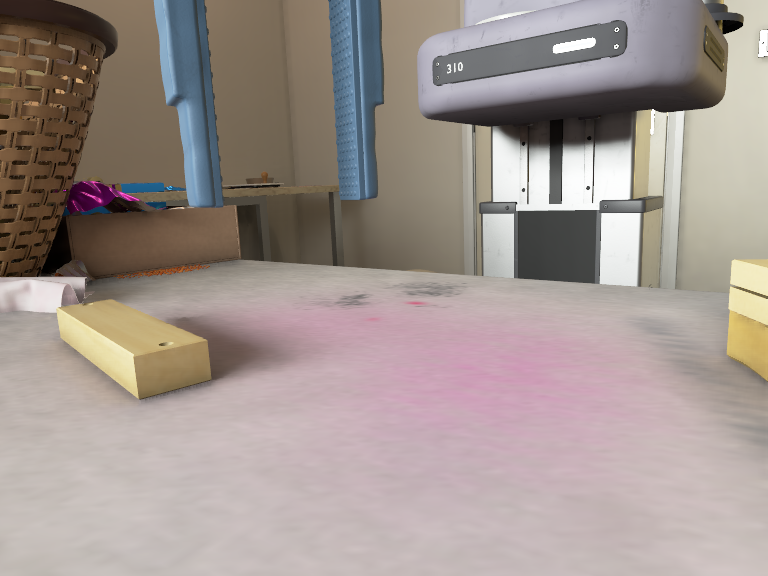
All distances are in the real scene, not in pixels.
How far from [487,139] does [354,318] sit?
7.335 feet

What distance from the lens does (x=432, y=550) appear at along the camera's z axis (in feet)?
0.451

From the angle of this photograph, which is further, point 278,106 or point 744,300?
point 278,106

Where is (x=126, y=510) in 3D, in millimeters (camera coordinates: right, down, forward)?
(-75, 65, 161)

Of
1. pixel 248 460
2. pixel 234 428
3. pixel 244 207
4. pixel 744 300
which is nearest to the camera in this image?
pixel 248 460

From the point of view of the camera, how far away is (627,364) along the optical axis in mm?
266

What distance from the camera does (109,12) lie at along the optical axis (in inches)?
90.19

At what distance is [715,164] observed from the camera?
6.432 ft

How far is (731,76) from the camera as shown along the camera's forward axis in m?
1.889

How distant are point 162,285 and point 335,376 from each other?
35.6 cm

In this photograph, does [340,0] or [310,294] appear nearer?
[340,0]

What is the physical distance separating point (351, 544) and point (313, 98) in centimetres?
309.8

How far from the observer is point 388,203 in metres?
2.836

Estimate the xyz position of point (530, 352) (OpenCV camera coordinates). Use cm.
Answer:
(7.7, 3.4, 29.1)

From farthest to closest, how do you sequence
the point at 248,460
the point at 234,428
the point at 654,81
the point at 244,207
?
the point at 244,207 → the point at 654,81 → the point at 234,428 → the point at 248,460

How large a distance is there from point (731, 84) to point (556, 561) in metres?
2.237

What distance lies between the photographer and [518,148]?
735 millimetres

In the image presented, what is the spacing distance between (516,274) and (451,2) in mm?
2097

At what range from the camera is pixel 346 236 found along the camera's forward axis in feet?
9.982

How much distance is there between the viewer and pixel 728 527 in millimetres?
141

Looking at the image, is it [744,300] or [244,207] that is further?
[244,207]

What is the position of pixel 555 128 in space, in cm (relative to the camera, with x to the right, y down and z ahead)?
(21.7, -20.2, 69.9)

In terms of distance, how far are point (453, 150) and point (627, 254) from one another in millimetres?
1984
